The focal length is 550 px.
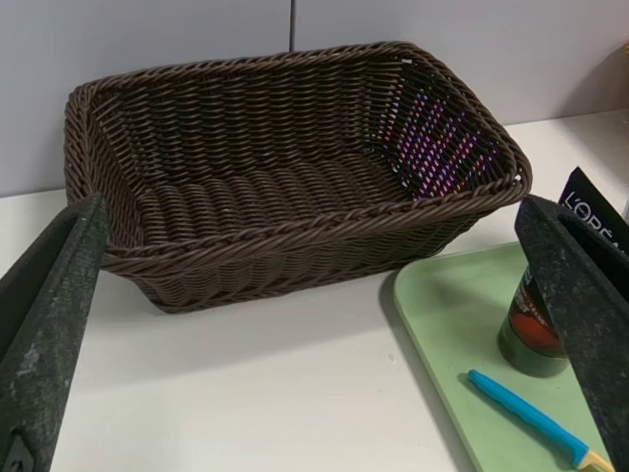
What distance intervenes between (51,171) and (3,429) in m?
0.443

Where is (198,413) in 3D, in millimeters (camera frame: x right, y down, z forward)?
(-73, 111, 339)

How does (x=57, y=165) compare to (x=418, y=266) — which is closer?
(x=418, y=266)

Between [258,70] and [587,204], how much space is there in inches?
10.09

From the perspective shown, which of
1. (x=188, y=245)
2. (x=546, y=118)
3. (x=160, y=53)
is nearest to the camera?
(x=188, y=245)

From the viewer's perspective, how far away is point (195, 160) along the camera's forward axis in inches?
18.33

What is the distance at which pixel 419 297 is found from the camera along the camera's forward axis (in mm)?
410

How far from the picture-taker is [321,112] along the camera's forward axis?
48.1 centimetres

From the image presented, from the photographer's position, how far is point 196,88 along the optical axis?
42.8cm

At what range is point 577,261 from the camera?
10.3cm

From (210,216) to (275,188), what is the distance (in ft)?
0.213

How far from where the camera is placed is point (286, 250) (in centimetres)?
32.4

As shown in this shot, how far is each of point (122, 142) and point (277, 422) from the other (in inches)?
9.80

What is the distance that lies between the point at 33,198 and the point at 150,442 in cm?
25.9

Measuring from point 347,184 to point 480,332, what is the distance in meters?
0.168

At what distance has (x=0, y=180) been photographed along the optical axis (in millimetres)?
448

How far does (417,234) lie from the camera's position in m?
0.378

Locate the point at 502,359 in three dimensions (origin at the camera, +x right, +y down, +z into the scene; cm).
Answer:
(12.5, 8.3, 38.1)

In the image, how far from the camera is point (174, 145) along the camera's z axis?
452mm

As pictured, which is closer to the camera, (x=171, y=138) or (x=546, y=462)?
(x=546, y=462)

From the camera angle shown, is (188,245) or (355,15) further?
(355,15)

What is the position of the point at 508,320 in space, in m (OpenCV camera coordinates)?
(0.126, 0.055, 0.373)

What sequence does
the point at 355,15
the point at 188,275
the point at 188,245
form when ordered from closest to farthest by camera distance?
the point at 188,245 → the point at 188,275 → the point at 355,15
